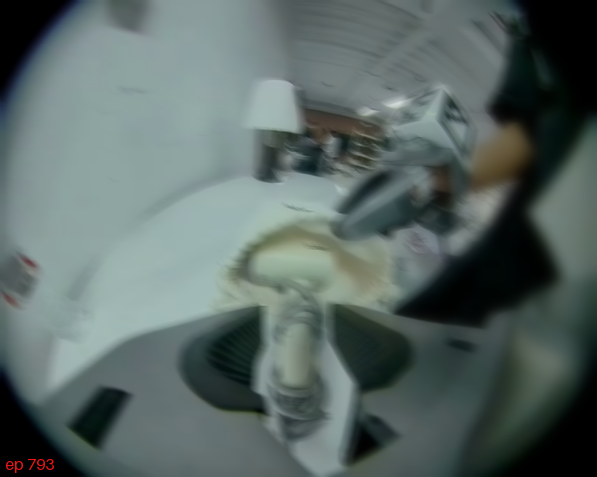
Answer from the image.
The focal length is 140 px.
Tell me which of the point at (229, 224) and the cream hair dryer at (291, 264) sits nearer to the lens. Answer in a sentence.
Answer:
Measured from the camera, the closer of the point at (229, 224) and the cream hair dryer at (291, 264) is the cream hair dryer at (291, 264).
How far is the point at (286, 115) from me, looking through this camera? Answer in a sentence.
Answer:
The camera sees the point at (286, 115) at a depth of 35.0 cm.
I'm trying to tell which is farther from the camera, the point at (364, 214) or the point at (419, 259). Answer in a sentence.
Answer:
Of the pair the point at (364, 214) and the point at (419, 259), the one farther out is the point at (419, 259).
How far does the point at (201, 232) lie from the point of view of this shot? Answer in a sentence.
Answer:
The point at (201, 232) has a depth from the camera of 25.8 cm.
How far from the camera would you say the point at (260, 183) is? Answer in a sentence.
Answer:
The depth at the point at (260, 183) is 51.3 cm.
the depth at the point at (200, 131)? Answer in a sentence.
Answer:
From the lens, the point at (200, 131) is about 36.1 cm away.
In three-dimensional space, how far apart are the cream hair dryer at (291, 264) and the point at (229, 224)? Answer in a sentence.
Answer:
Measured in 3D, the distance from the cream hair dryer at (291, 264) to the point at (229, 224) is 20.9 cm.
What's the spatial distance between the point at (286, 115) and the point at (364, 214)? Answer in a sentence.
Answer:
The actual distance between the point at (286, 115) and the point at (364, 214) is close to 43.4 cm.
